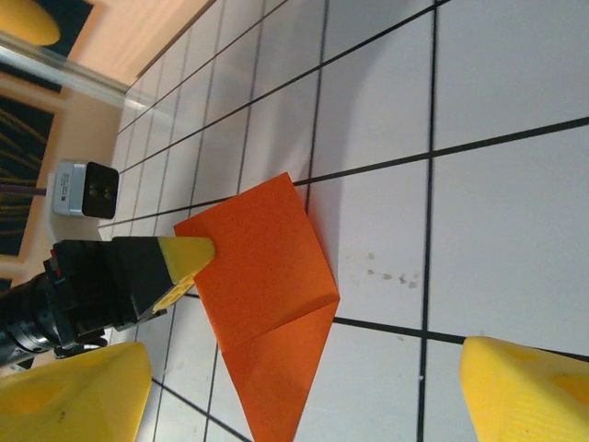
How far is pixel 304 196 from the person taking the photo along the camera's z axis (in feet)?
0.926

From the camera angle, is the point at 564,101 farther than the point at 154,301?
No

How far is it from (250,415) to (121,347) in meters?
0.195

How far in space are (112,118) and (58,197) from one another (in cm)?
66.7

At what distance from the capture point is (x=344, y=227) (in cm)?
24.6

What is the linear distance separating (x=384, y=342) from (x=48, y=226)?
0.242 metres

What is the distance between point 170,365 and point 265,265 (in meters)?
0.209

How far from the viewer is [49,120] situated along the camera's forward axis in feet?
2.479

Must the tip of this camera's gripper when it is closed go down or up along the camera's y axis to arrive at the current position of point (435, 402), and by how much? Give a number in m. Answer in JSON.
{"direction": "down", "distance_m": 0.054}

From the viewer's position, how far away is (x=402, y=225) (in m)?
0.213

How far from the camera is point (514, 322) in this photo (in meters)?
0.161

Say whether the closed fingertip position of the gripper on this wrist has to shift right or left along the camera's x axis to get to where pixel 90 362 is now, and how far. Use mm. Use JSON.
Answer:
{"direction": "left", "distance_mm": 47}

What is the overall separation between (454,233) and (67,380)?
0.176m

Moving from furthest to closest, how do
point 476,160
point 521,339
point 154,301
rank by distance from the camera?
point 154,301, point 476,160, point 521,339

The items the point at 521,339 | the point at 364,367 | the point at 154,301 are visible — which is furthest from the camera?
the point at 154,301

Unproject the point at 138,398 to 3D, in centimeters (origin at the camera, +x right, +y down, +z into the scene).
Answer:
(-3.8, 4.3, 8.9)

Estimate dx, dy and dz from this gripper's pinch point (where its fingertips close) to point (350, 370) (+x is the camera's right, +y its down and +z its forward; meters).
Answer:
(0.032, 0.054, 0.127)

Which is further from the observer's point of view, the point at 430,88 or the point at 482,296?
the point at 430,88

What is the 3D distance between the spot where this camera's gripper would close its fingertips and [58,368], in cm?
5.5

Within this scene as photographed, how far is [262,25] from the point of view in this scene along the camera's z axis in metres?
0.387

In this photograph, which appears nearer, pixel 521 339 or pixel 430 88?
pixel 521 339

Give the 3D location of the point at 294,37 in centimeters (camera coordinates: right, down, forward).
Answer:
(0.1, -17.5, 33.7)

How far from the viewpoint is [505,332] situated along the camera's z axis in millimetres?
163

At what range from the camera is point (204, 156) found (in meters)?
0.428

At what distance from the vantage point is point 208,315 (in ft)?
0.862

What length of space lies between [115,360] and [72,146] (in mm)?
849

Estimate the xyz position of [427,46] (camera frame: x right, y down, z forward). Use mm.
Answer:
(83, -111, 225)
